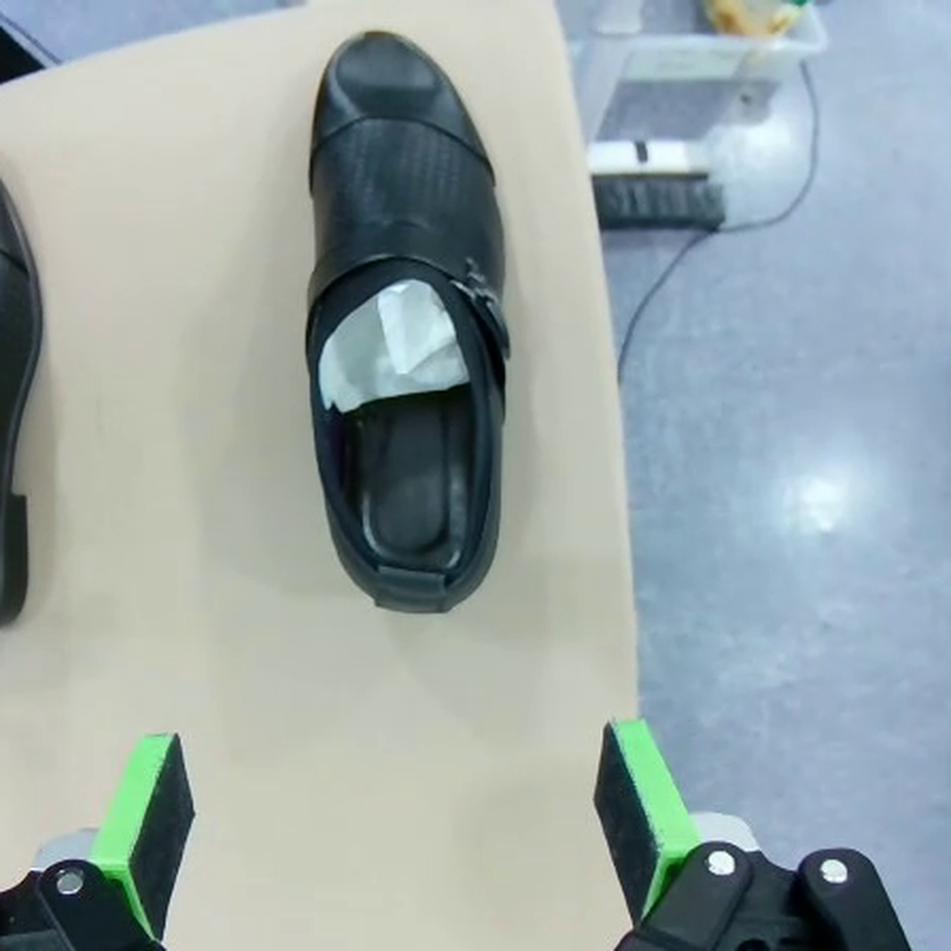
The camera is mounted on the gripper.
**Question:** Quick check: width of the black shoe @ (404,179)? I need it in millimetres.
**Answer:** 73 millimetres

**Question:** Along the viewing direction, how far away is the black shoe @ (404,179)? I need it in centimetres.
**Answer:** 29.9 centimetres

